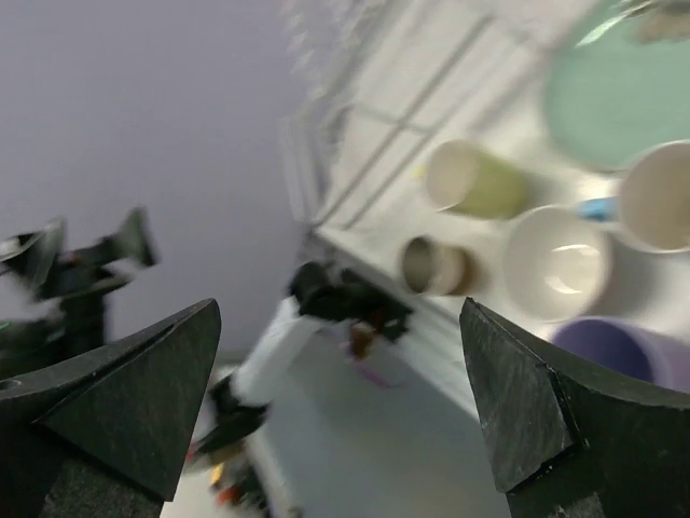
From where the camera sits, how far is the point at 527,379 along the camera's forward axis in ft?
0.30

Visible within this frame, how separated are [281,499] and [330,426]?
271 mm

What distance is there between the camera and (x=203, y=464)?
2.328ft

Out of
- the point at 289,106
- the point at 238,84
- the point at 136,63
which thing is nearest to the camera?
the point at 136,63

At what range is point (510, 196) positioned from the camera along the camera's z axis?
1.624 feet

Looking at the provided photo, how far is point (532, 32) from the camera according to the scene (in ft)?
1.71

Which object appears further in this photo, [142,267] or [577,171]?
[142,267]

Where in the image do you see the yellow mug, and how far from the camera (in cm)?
(474, 178), 44.8 cm

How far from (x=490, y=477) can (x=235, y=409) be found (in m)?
0.41

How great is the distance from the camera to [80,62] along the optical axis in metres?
0.66

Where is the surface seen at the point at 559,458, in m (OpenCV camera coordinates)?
(0.038, 0.037, 0.077)

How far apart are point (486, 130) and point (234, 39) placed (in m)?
0.51

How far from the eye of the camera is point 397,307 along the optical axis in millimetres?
664

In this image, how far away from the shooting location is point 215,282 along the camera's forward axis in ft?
2.92

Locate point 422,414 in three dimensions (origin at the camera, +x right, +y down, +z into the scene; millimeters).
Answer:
(99, 227, 608)

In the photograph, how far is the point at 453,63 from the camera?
2.078 feet

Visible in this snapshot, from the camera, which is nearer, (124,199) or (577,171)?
(577,171)

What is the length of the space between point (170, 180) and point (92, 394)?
784mm
